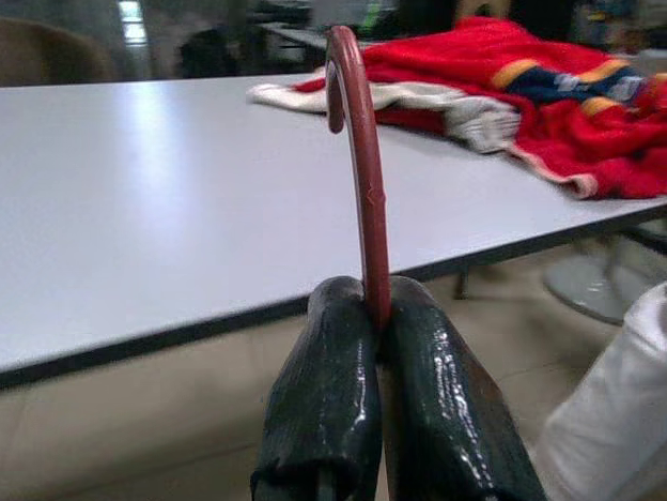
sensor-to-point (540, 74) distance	53.7 centimeters
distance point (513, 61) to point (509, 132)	12.5 centimeters
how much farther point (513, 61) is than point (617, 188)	15.0 centimeters
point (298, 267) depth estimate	31.2 centimeters
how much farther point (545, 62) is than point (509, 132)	10.5 centimeters
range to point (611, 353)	67.6 centimeters
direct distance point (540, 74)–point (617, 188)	19.5 centimeters
